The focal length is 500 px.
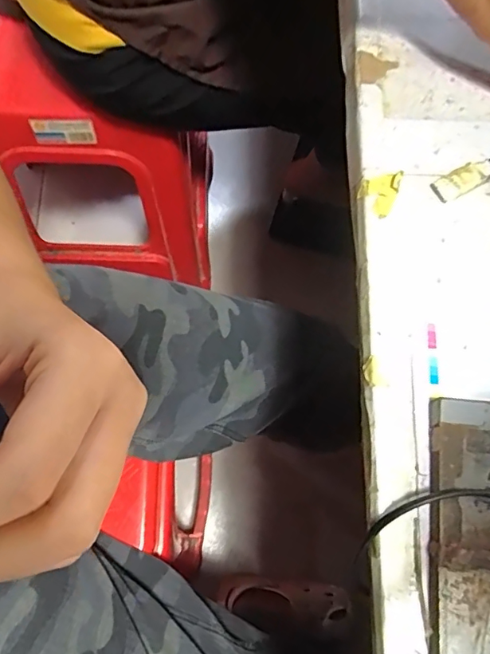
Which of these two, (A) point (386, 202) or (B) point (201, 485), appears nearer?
(A) point (386, 202)

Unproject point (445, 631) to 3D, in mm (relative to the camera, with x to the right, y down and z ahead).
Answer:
(91, 139, 218)

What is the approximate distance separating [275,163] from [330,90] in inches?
26.12

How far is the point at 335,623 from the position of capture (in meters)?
0.800

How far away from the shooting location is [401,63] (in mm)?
340

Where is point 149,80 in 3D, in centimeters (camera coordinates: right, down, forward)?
(-10.2, -25.0, 54.5)

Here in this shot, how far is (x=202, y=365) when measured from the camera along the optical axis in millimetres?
474

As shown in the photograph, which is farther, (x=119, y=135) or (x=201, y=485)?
(x=201, y=485)

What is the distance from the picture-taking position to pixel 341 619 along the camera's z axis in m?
0.807

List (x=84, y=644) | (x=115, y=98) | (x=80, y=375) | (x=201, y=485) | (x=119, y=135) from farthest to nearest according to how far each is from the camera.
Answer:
(x=201, y=485), (x=119, y=135), (x=115, y=98), (x=84, y=644), (x=80, y=375)

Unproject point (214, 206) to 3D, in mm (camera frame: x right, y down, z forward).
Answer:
(-75, -266, 1181)

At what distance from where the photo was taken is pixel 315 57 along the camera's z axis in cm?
42.7

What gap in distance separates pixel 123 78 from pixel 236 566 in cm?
80.3

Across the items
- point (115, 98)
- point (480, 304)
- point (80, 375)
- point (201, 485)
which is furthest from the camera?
point (201, 485)

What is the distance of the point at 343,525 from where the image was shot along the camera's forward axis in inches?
35.85

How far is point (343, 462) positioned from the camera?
2.919 feet

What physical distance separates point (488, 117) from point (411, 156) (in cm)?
5.7

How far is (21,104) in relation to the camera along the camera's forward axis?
0.647 m

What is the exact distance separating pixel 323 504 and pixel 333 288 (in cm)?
45.6

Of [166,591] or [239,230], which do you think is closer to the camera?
[166,591]

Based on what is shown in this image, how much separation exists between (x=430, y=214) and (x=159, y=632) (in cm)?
39.6

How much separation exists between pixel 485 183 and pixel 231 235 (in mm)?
901

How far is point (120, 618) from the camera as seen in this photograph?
393 mm
